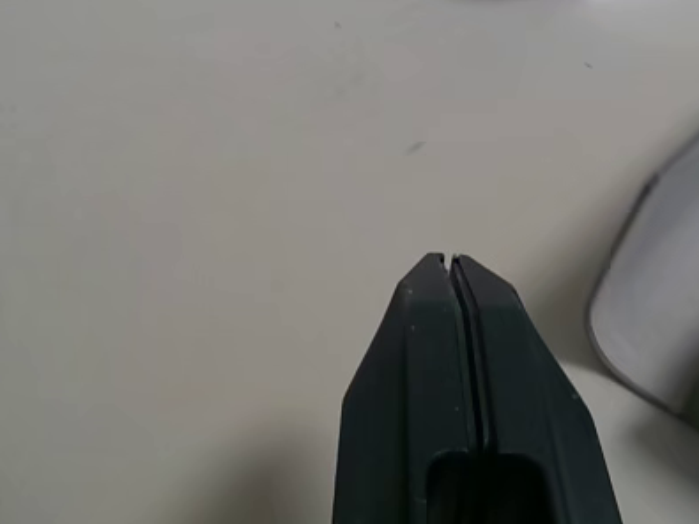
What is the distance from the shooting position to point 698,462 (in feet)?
0.465

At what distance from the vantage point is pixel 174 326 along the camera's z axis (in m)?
0.174

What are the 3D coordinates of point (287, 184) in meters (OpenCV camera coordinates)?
(-0.018, -0.023, 0.210)

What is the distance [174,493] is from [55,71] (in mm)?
179

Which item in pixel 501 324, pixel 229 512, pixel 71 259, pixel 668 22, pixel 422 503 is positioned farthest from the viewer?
pixel 668 22

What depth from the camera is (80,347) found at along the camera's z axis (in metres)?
0.171

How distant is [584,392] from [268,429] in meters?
0.070

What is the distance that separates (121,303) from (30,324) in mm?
22

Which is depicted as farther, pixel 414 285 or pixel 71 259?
pixel 71 259

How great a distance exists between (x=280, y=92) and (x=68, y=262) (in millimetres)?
95

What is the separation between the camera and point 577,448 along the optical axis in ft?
0.264

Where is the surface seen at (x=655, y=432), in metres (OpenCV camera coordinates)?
(0.065, 0.036, 0.147)

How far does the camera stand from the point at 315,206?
20.3cm

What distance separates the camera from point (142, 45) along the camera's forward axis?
0.272 m

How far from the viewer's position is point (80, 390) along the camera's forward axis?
0.535 ft

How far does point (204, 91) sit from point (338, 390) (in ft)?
0.443

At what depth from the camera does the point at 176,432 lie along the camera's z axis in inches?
6.08

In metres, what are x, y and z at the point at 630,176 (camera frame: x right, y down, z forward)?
(0.084, -0.026, 0.204)

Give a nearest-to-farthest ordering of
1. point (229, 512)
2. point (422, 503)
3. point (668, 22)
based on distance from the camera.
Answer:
point (422, 503), point (229, 512), point (668, 22)

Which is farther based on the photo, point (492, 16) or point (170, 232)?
point (492, 16)

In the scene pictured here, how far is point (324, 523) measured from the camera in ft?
0.456

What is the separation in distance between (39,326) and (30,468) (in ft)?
0.128

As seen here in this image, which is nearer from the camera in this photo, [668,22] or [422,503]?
[422,503]
